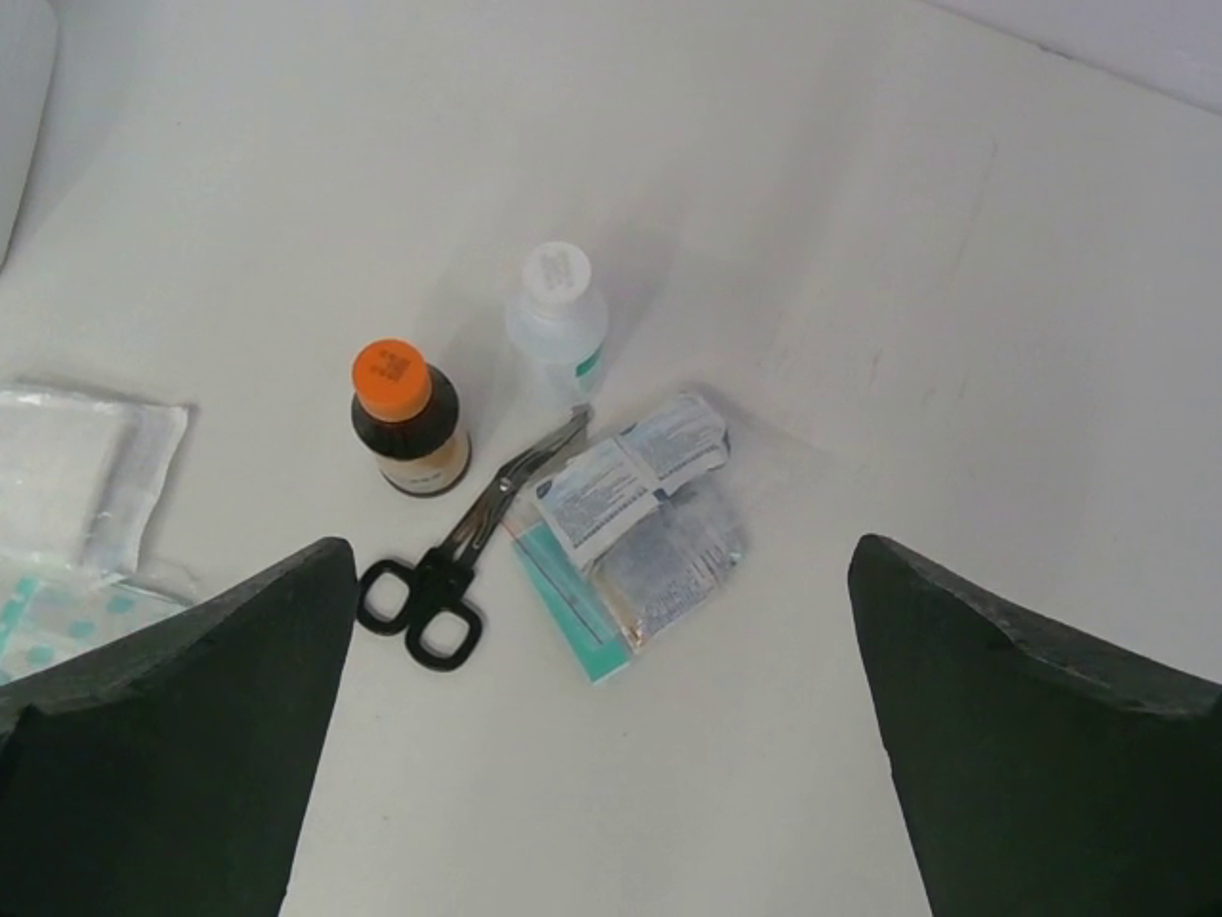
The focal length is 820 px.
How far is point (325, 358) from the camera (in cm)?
41.8
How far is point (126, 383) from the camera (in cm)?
40.6
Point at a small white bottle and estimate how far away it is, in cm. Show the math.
Position in the image: (556, 314)
Opposite edges: (506, 323), (608, 323)
Apparent size = 608 - 506 = 102 px
Real size ≈ 4.4 cm
Distance from the camera = focal length · real size / apparent size = 820 · 4.4 / 102 = 35.4 cm
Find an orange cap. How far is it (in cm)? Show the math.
Position in the image: (388, 367)
Opposite edges: (384, 341), (400, 422)
Apparent size = √((400 - 384)² + (422 - 341)²) = 83 px
Real size ≈ 3.2 cm
Distance from the camera = focal length · real size / apparent size = 820 · 3.2 / 83 = 31.6 cm
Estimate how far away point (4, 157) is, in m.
0.416
